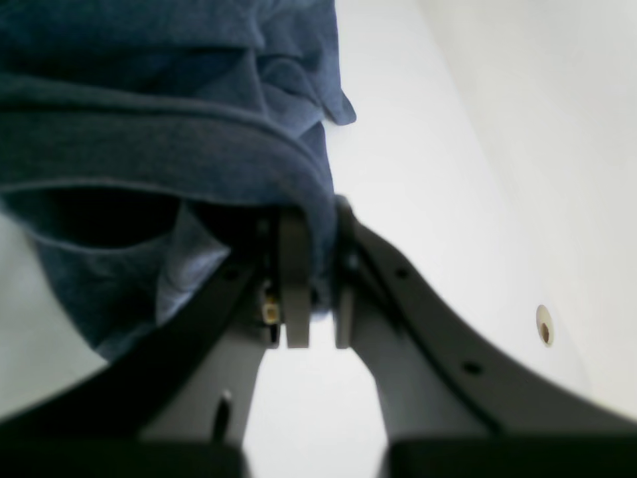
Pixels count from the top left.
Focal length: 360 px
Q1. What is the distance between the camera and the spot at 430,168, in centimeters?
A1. About 45.5 cm.

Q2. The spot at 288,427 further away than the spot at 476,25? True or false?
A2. False.

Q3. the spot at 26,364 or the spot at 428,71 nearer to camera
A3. The spot at 26,364.

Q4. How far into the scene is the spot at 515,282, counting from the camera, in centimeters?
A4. About 56.5 cm.

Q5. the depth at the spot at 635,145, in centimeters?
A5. About 55.7 cm.

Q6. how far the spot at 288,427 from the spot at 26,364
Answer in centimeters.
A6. About 16.3 cm.

